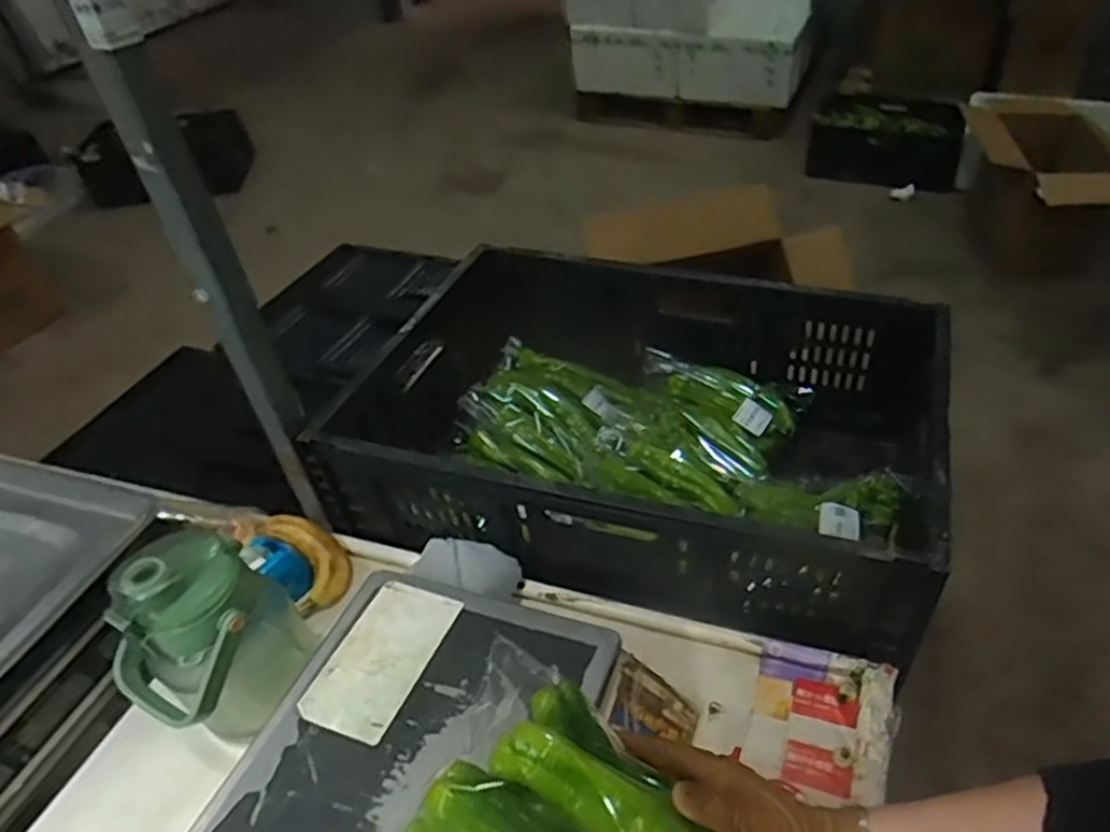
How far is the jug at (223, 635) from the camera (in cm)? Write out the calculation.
Edges: (111, 574), (287, 692)
Real size ≈ 17.3 cm
Apparent size = √((287 - 111)² + (692 - 574)²) = 212 px
Focal length ≈ 740 px
Distance = focal length × real size / apparent size = 740 × 17.3 / 212 = 60.4 cm
